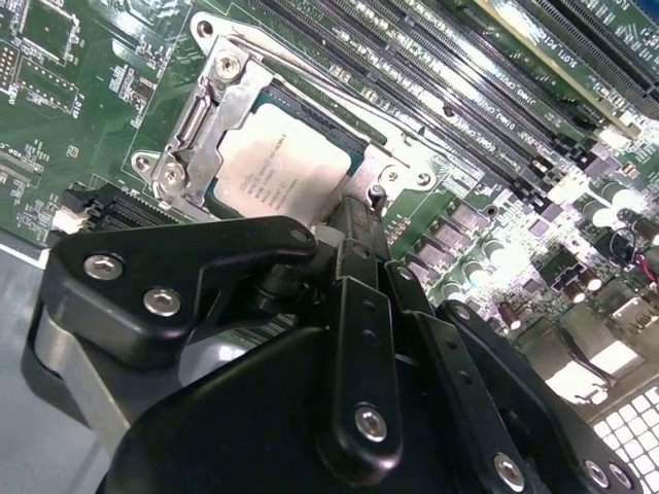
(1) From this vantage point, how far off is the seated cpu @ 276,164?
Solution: approx. 15.1 cm
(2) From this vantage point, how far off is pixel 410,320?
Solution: approx. 10.2 cm
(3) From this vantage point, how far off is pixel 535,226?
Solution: approx. 16.9 cm
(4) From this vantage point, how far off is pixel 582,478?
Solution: approx. 7.6 cm
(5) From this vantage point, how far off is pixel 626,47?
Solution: approx. 12.8 cm
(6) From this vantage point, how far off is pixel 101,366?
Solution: approx. 6.5 cm
